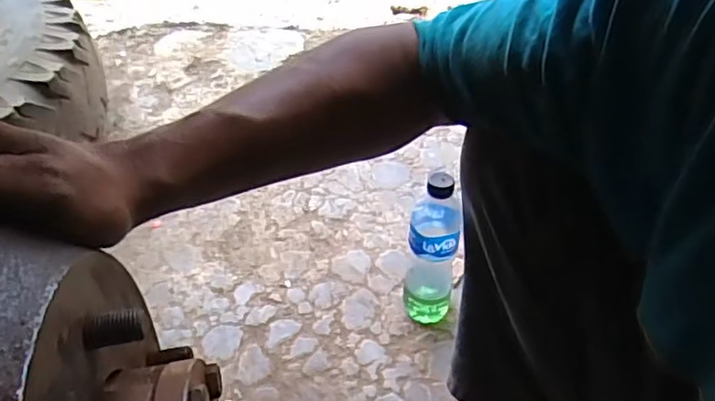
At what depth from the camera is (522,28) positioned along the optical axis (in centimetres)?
33.6

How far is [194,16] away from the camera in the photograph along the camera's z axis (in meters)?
1.741

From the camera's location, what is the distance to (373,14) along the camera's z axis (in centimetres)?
163.8

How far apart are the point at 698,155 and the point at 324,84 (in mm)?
208

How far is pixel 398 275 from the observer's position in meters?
0.920

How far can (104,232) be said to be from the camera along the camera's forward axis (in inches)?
11.10

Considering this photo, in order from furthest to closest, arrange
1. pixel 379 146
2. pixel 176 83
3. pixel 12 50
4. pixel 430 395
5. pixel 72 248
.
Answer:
pixel 176 83 → pixel 12 50 → pixel 430 395 → pixel 379 146 → pixel 72 248

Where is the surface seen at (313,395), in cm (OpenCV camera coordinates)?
(-5.5, 24.7, 77.8)

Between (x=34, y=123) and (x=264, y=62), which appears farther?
(x=264, y=62)

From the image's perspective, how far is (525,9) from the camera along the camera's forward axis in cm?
33.7

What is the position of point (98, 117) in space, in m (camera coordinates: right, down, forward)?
(-0.449, -0.144, 1.062)

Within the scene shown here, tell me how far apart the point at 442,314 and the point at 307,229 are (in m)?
0.277

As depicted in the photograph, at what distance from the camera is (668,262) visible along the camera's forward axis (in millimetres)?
288

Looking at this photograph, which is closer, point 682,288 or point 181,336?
point 682,288

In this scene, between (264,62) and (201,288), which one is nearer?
(201,288)

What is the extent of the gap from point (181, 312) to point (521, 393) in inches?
20.45

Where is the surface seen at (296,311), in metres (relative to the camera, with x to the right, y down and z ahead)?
(-0.087, 0.159, 0.877)

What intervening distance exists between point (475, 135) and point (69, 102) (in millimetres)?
783

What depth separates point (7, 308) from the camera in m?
0.208

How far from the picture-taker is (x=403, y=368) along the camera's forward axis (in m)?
0.800

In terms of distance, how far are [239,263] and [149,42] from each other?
2.407 ft

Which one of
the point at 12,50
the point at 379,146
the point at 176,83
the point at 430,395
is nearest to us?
the point at 379,146

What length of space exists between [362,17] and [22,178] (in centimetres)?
151.4
